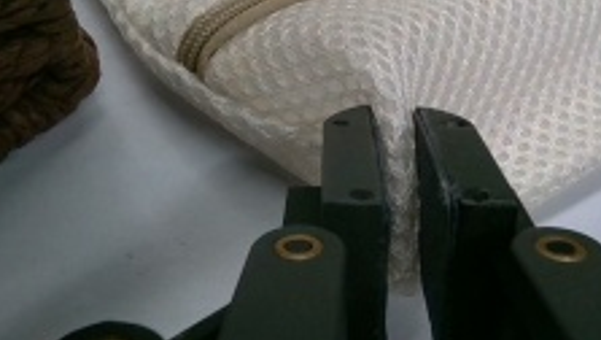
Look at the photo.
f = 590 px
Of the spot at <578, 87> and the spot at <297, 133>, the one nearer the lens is the spot at <297, 133>.
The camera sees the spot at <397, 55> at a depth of 10.5 cm.
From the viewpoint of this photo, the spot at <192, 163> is 12.0 cm away.
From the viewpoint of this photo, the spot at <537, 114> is 11.8 cm away.
